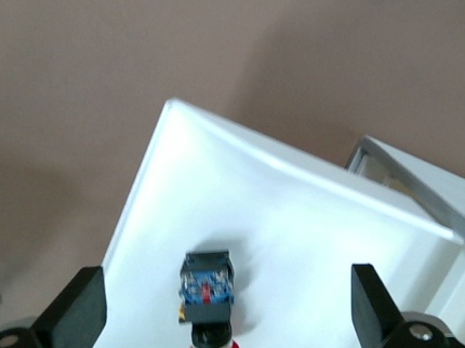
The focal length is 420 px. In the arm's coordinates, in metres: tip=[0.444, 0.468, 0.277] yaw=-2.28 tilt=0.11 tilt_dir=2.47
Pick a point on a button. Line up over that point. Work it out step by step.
Button: at (207, 292)
Where the gripper would land: (237, 161)
Gap right in the image: about -0.022 m
Gap up in the image: about -0.085 m
Image right, in the arm's axes = (cos(yaw), sin(yaw)) = (cos(-2.28), sin(-2.28)) = (-0.651, -0.759)
Image up, in the arm's axes = (-sin(yaw), cos(yaw)) = (0.759, -0.651)
Move = gap right * image right + gap up * image up = -0.022 * (-0.651, -0.759) + (-0.085) * (0.759, -0.651) = (-0.050, 0.072) m
Target = tip + move = (0.444, 0.468) + (-0.050, 0.072) = (0.394, 0.540) m
Length of the move = sqrt((-0.050)^2 + 0.072^2) = 0.088 m
Lined up before moving (within 0.02 m)? 0.088 >= 0.02, so no
